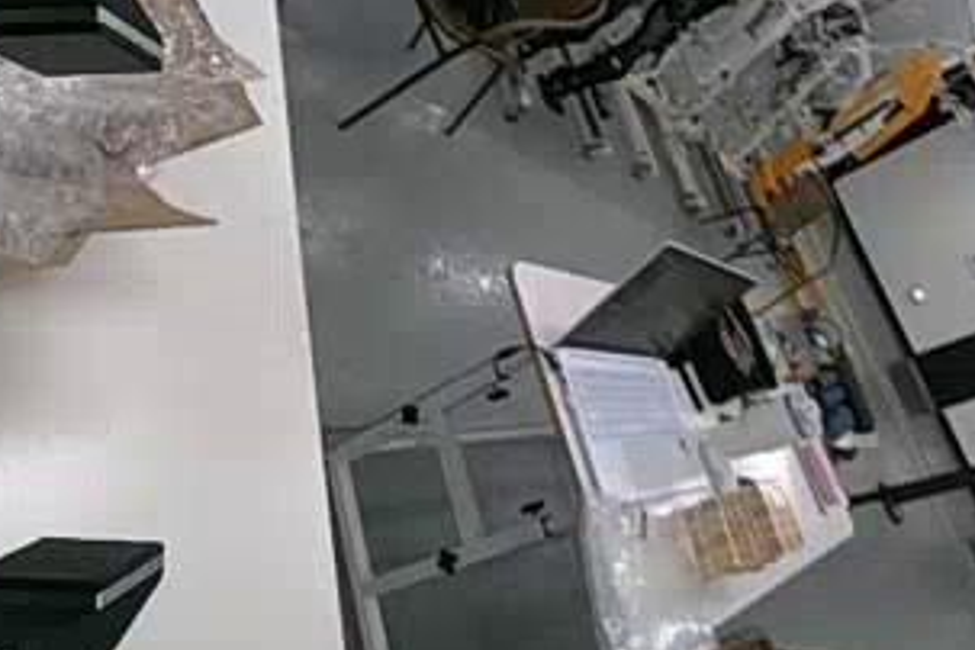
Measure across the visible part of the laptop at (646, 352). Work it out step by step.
Actual size: about 36.3 cm
Edges: (613, 498), (670, 246)
Apparent size = sqrt((670 - 613)^2 + (498 - 246)^2) = 258 px
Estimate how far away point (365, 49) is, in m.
2.446
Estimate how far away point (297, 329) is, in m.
0.558
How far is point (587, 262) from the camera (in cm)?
303.8
